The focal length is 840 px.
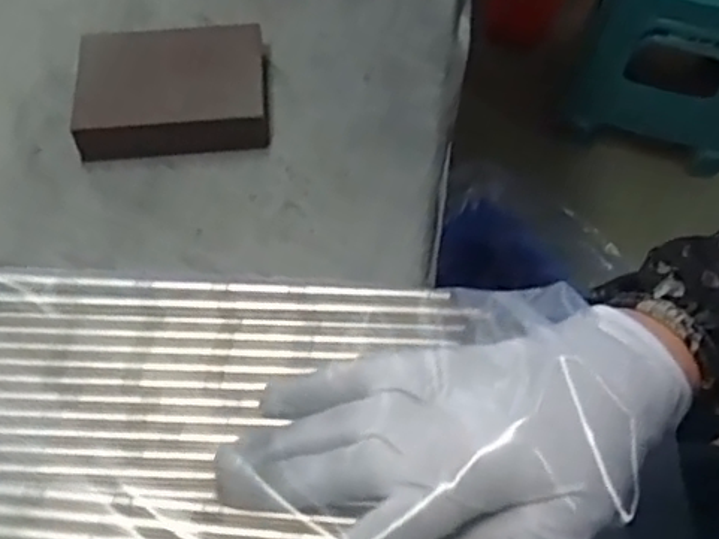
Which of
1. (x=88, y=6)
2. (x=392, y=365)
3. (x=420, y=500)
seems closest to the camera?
(x=420, y=500)

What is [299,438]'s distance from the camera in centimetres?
31.6

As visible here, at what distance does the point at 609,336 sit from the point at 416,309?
0.084 meters

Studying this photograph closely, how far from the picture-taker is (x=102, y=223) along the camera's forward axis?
0.407 meters

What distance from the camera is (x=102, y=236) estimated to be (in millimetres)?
400

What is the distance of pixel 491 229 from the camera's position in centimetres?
117.9

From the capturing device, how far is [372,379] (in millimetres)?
324

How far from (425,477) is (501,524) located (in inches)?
1.22

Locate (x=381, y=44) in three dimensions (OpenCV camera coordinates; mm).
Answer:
(12, -129, 485)

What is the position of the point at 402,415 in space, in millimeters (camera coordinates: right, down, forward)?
(16, 54, 308)

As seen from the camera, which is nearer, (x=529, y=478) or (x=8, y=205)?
(x=529, y=478)

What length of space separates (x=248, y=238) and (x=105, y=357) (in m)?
0.091

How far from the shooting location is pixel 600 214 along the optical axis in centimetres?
152.6

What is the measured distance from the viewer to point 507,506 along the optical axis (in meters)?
0.290

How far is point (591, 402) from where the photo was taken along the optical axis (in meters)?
0.295

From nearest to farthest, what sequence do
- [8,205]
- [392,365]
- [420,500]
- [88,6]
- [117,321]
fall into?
[420,500], [392,365], [117,321], [8,205], [88,6]

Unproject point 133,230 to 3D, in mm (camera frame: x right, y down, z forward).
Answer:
(-110, -18, 404)

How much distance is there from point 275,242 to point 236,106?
0.076 metres

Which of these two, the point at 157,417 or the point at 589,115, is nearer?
the point at 157,417

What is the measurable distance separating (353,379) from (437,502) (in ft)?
0.211

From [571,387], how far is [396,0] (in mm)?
298

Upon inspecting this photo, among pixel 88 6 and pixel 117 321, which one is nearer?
pixel 117 321

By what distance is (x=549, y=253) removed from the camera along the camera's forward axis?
1156 millimetres
